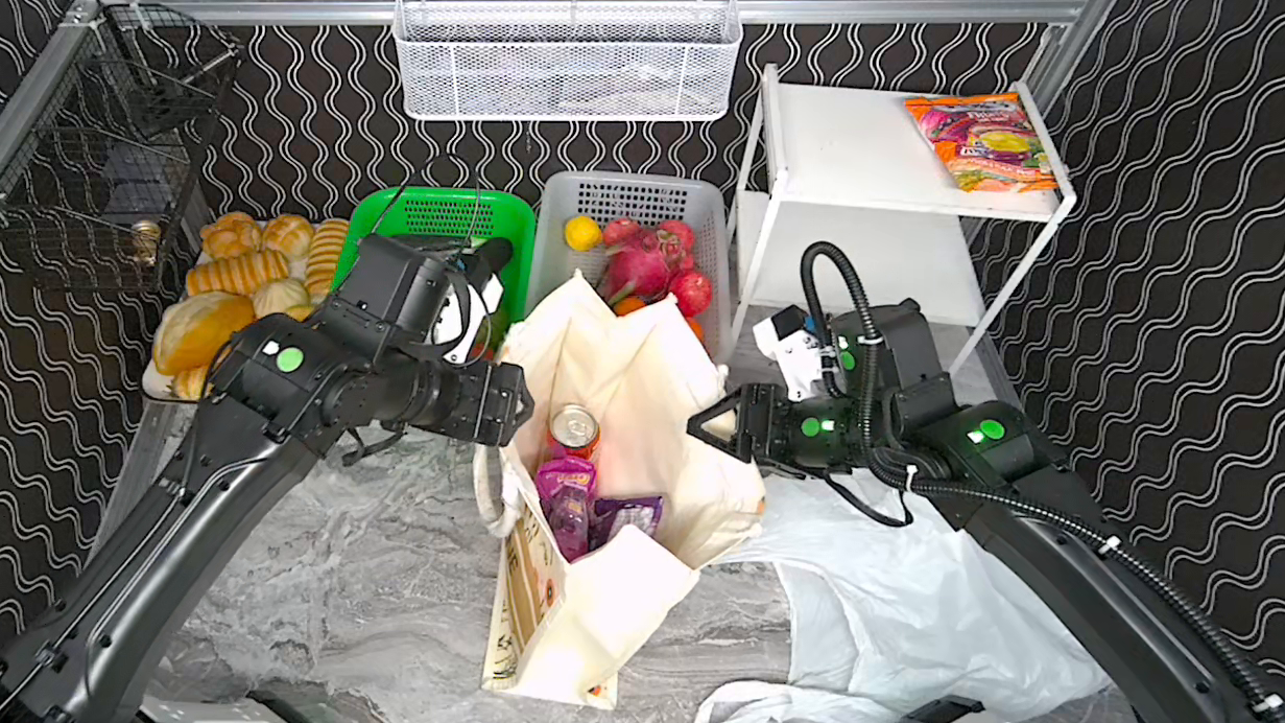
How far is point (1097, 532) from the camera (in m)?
0.474
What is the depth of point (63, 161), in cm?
90.4
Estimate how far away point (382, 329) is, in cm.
50.5
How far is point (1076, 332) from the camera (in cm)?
96.9
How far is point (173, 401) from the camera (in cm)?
103.2
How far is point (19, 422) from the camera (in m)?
0.817
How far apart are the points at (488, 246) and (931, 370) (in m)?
0.722
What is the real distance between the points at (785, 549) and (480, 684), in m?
0.368
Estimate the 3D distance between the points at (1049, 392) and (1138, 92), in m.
0.382
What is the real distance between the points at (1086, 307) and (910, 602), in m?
0.426
